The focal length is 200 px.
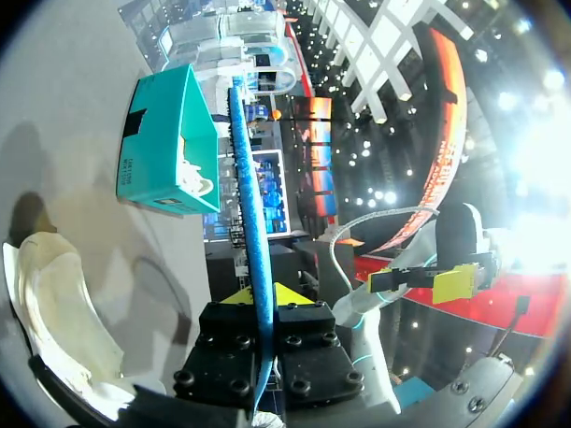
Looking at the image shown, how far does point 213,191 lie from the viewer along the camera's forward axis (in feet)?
2.060

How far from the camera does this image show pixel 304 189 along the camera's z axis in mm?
6309

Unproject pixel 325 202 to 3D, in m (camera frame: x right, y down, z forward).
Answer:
(1.319, -0.382, 6.406)

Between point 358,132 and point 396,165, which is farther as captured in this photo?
point 358,132

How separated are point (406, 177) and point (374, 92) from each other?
2.464 meters

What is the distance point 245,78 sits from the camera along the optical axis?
4.398 metres

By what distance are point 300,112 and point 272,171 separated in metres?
2.341

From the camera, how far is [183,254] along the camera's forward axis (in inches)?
23.70

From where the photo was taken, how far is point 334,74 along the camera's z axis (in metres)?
5.828

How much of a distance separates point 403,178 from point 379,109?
194.3cm

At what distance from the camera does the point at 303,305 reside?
0.079 metres

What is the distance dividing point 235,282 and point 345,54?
737.2cm

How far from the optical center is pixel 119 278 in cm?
25.1

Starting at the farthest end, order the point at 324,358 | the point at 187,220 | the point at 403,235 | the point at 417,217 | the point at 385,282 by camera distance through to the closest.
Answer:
1. the point at 403,235
2. the point at 417,217
3. the point at 187,220
4. the point at 385,282
5. the point at 324,358

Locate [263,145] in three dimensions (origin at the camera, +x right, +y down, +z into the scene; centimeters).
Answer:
(-71.8, -223.4, 614.4)

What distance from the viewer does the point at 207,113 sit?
0.519 m

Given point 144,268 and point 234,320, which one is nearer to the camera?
point 234,320

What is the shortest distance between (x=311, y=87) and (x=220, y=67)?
350.7cm

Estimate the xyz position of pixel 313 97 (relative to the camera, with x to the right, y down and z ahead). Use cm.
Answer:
(104.4, -416.2, 617.8)

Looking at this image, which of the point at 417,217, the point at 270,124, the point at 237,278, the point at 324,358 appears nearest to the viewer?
the point at 324,358

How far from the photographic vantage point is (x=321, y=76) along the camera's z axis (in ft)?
20.901

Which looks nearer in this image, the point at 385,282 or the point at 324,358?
the point at 324,358

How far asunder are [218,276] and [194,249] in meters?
1.705
